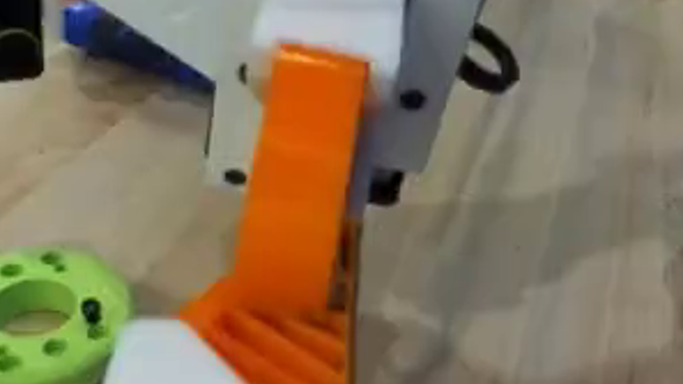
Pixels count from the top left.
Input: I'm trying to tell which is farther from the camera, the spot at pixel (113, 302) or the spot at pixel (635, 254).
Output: the spot at pixel (635, 254)
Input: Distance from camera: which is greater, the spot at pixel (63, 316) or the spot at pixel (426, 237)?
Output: the spot at pixel (426, 237)
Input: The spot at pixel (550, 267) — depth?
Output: around 0.466 meters
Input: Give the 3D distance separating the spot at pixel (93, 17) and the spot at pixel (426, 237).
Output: around 0.301 meters
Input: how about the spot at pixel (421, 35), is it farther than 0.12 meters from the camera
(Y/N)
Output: Y
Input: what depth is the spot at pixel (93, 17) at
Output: around 0.605 meters
